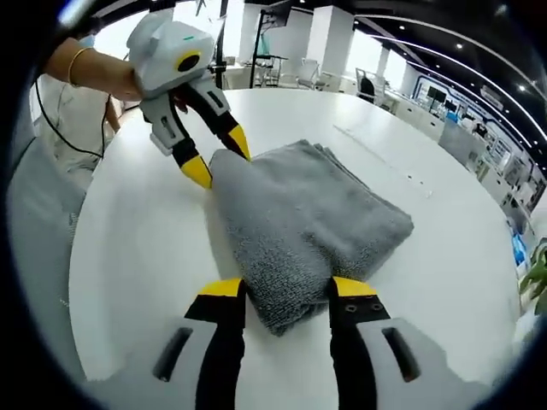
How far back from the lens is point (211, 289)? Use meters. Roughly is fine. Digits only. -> 0.09
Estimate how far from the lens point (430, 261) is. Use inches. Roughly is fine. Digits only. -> 6
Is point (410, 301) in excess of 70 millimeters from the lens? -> yes
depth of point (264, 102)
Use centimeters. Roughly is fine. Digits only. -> 51
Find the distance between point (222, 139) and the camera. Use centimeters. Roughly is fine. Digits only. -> 20
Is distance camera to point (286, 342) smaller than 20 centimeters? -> yes
